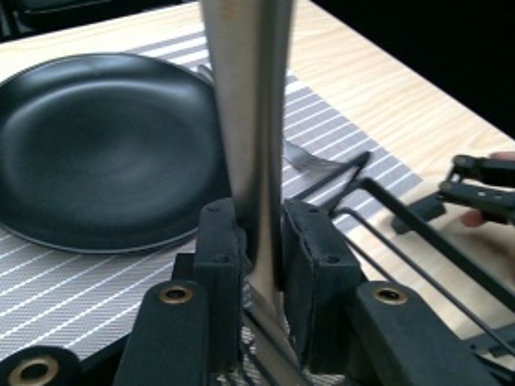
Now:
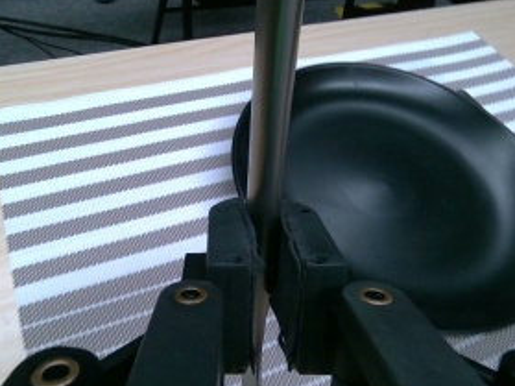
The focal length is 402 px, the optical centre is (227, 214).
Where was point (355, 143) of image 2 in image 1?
[92, 120]
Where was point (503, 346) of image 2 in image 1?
hidden
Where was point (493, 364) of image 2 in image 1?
hidden
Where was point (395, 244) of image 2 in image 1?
[121, 195]
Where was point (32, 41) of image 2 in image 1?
out of view
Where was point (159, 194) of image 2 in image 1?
out of view
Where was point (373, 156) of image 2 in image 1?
[109, 128]
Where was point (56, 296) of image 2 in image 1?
out of view
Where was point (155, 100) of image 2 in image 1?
out of view
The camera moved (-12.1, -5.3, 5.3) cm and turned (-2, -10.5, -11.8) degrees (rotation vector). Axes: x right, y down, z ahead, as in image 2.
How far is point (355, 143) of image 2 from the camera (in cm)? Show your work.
Match in image 1: (92, 120)
Lens distortion: small
Without the rotation = (92, 120) rotated by (2, 10.5, 11.8) degrees = (191, 92)
Disparity in x = 191 - 355 = -164 px
Pixels from centre = 191 - 227 = -36 px
Depth = (focal length · move right - pixels from centre · move ahead) / disparity = (402 · (-12.1) - (-36) · 5.3) / (-164) = (-4864.2 - (-190.8)) / (-164) = -4673.4 / (-164) = 28.5 cm
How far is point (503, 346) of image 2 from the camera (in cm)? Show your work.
Match in image 1: hidden, so can't triangulate
Depth by eye ≈ 22.5 cm
